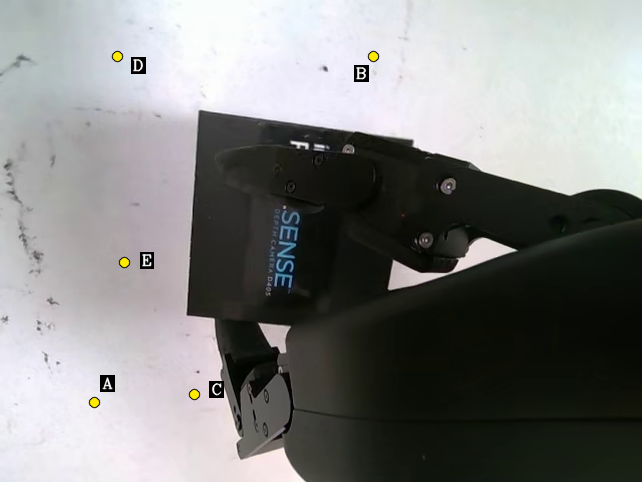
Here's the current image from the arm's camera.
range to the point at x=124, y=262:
23 cm
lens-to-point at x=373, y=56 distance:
22 cm
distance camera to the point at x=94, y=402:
25 cm
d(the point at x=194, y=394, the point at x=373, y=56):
23 cm
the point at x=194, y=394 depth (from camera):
25 cm
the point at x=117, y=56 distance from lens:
21 cm
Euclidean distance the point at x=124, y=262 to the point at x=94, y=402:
10 cm
